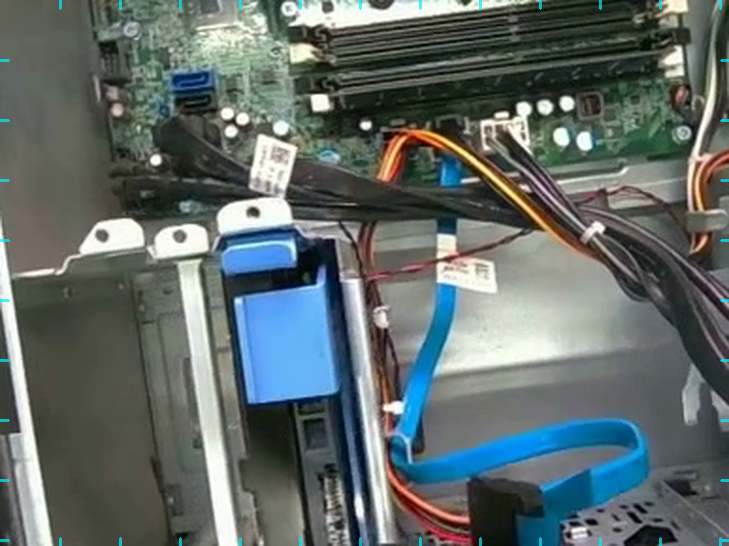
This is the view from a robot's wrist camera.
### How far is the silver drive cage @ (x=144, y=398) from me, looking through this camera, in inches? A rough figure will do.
13 inches.

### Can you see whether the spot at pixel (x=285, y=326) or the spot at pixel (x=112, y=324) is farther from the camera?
The spot at pixel (x=112, y=324).

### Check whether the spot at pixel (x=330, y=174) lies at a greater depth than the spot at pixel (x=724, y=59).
No.

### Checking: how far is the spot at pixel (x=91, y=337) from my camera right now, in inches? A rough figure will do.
11 inches.

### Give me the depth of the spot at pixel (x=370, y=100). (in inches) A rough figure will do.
12 inches.

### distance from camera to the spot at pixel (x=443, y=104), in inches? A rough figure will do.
12 inches.

